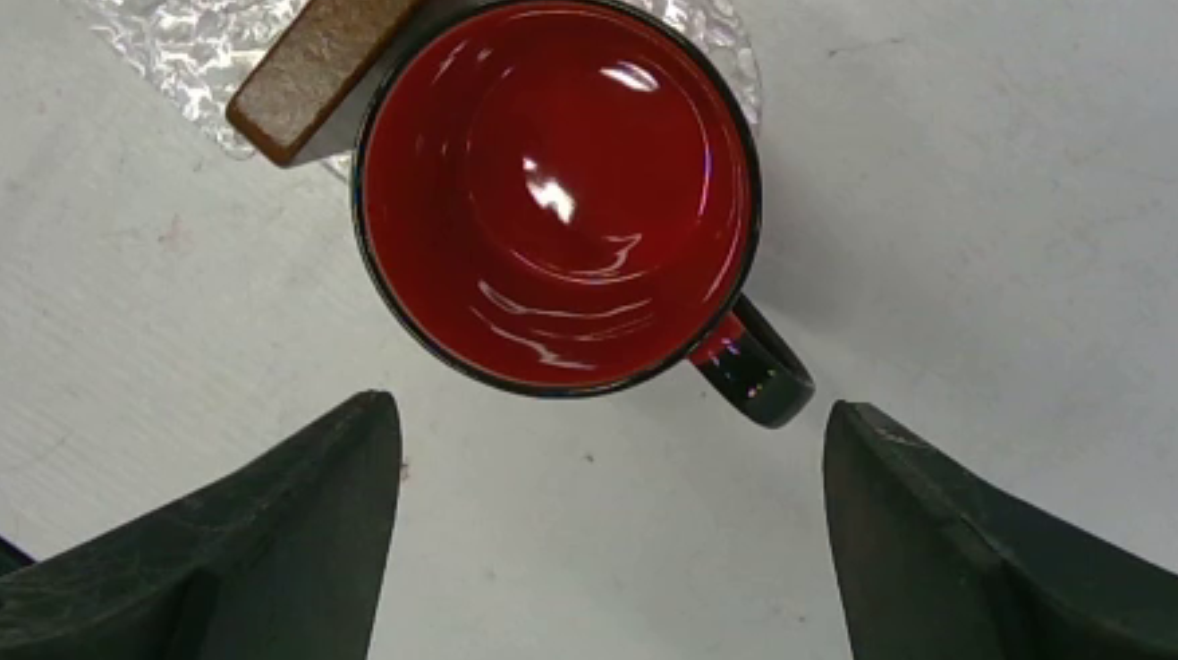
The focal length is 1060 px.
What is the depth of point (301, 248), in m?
0.324
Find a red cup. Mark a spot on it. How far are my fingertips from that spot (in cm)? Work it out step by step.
Where the fingertips would meet: at (607, 425), depth ≈ 14.9 cm
Red cup: at (559, 159), depth ≈ 30.4 cm
Forward = object depth − fingertip depth = 30.4 − 14.9 = 15.5 cm
Right of the fingertips ≈ -1.7 cm
Down from the fingertips ≈ -5.7 cm
Distance = √(forward² + right² + down²) = √(15.5² + (-1.7)² + (-5.7)²) = 16.6 cm
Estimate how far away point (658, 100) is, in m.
0.296
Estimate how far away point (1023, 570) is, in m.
0.086
